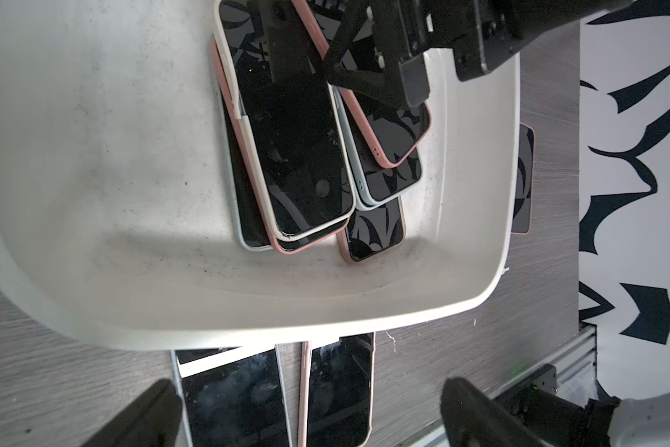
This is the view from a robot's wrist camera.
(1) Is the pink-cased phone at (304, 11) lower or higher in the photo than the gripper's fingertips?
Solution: higher
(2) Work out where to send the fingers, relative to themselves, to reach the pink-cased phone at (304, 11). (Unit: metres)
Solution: right: 0.002 / up: 0.129 / forward: 0.166
